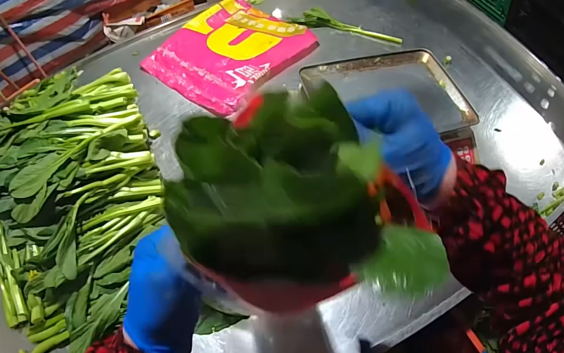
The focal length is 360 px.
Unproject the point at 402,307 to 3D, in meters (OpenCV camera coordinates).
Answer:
(0.206, 0.212, 0.549)

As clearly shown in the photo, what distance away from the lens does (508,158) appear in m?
0.688

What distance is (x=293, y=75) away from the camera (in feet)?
2.769

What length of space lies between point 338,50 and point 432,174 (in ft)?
2.358

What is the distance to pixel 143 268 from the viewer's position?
23.6 centimetres

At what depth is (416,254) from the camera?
155 millimetres

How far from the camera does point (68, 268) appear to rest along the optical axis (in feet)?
1.726

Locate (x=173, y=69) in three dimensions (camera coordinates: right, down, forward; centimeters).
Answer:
(-27.7, -28.3, 88.7)

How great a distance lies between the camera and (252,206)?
139mm

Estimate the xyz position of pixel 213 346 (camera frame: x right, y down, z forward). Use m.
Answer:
(-0.105, 0.276, 0.532)

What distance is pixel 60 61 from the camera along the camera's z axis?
1.966 meters

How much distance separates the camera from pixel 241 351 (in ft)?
1.734

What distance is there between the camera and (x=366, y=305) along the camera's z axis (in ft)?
1.844

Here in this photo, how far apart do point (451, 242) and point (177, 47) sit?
0.896 meters
